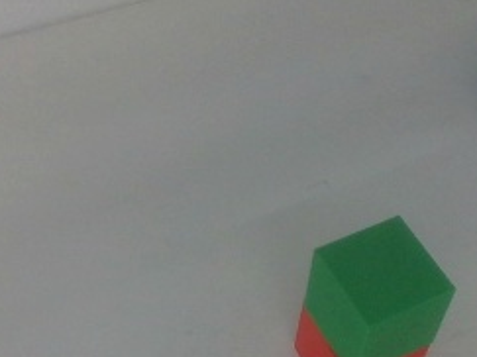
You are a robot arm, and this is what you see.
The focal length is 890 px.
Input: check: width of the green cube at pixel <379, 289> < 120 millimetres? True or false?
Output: true
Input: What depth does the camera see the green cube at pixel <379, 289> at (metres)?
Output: 0.406 metres
